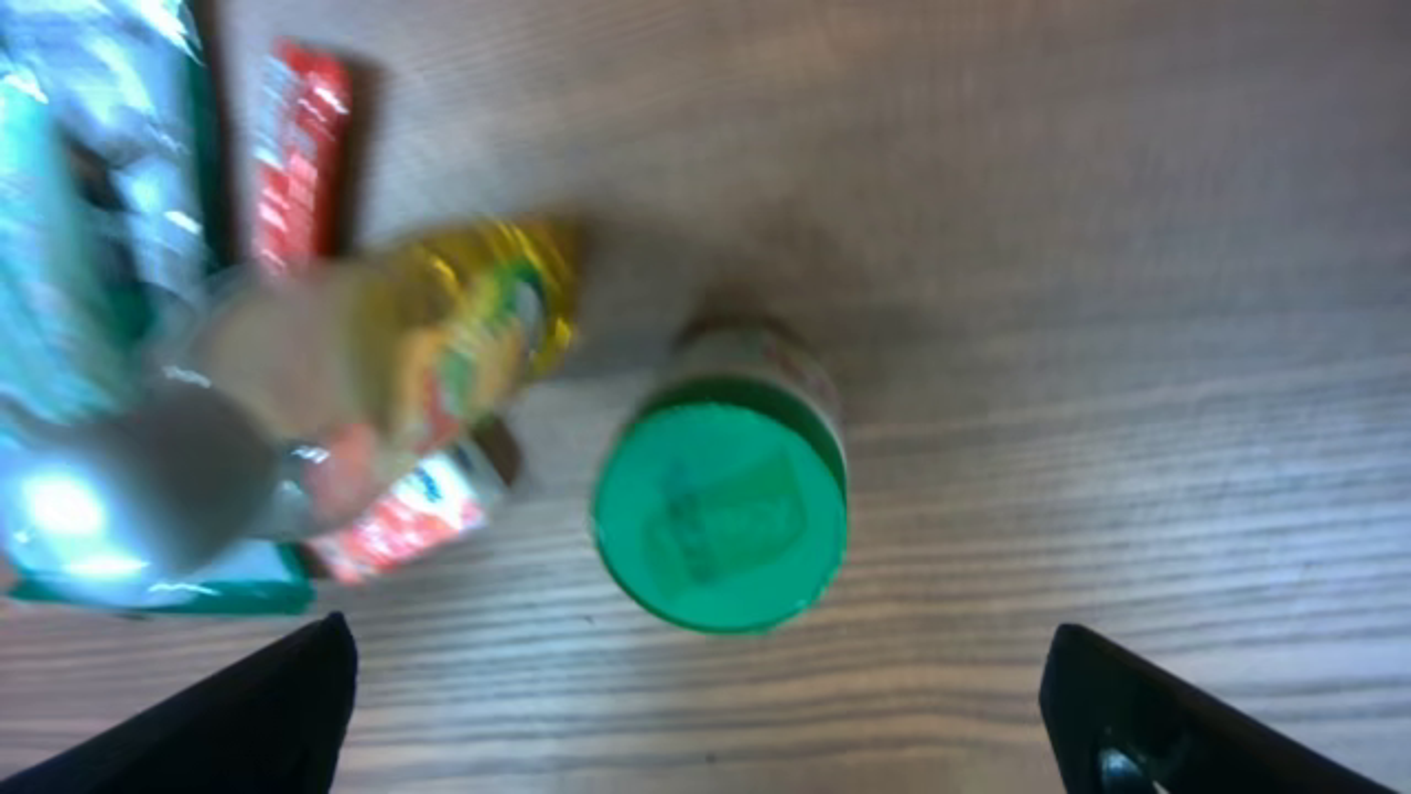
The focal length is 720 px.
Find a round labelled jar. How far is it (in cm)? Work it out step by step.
Position in the image: (722, 484)
Endpoints: (600, 476), (845, 476)
Size in the image = 845 - 600 = 245 px
True size ~ 6.0 cm
Distance = focal length * true size / size in the image = 720 * 6.0 / 245 = 17.6 cm
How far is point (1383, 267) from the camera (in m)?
0.214
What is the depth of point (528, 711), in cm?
32.1
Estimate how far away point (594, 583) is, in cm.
29.3
